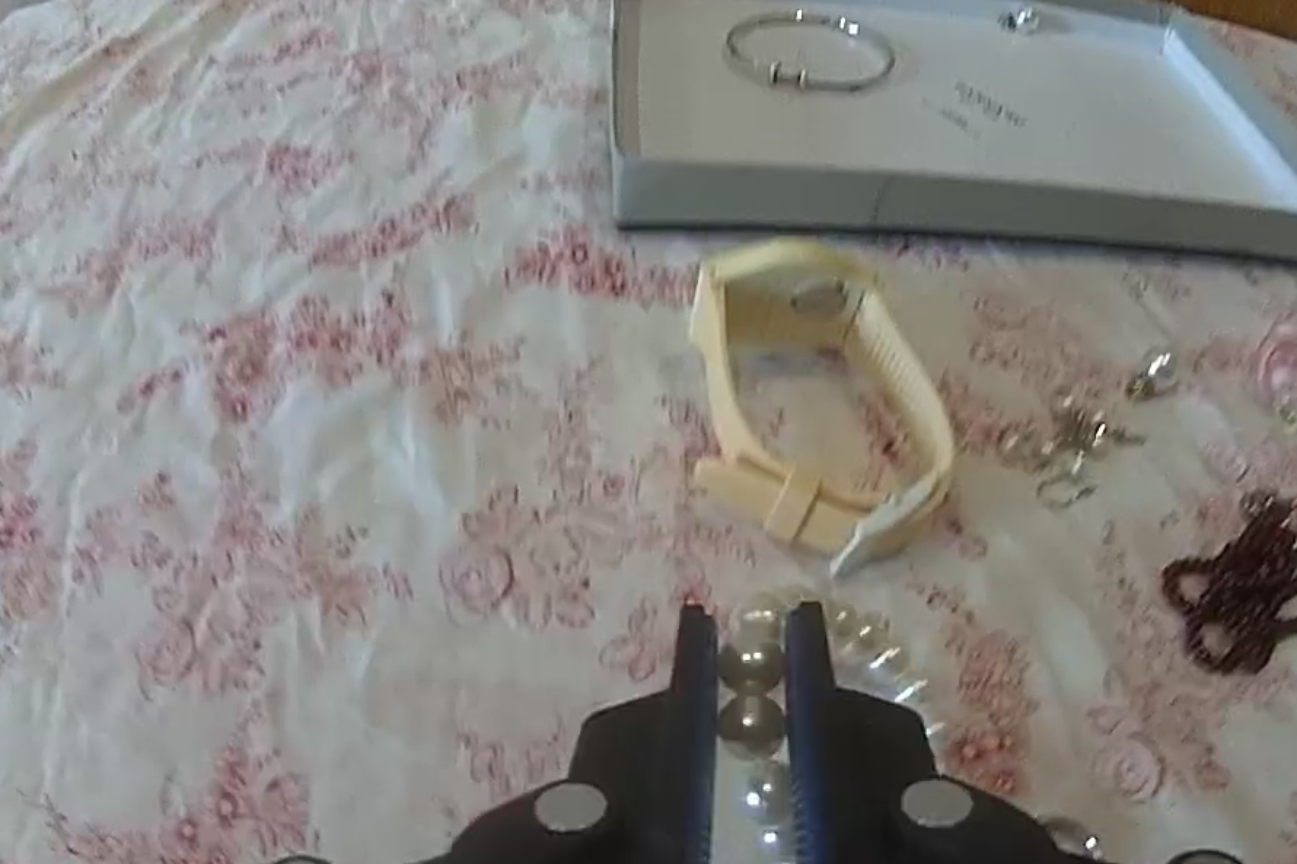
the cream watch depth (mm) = 222
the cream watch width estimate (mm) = 56
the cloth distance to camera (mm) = 197
